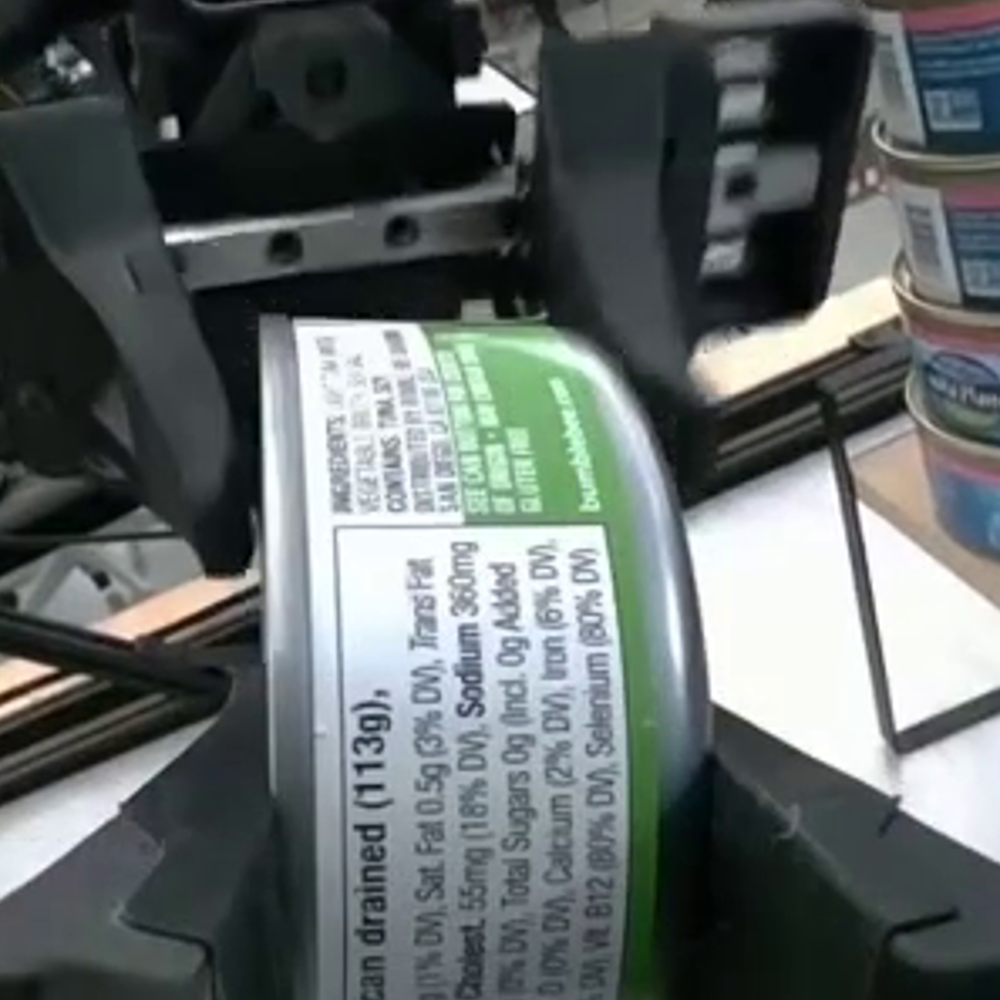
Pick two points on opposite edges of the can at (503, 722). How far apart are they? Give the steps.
Physical span ≈ 3.5 cm
Edges: (272, 729), (710, 716)
Span in the image = √((710 - 272)² + (729 - 716)²) = 438 px
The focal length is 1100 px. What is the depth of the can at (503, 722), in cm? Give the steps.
Depth = focal length · physical span / span in the image = 1100 · 3.5 / 438 = 8.8 cm
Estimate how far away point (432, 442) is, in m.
0.096
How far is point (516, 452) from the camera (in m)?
0.096
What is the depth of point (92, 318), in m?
0.157
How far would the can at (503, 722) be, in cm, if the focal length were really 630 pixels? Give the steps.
Depth = focal length · physical span / span in the image = 630 · 3.5 / 438 = 5.0 cm
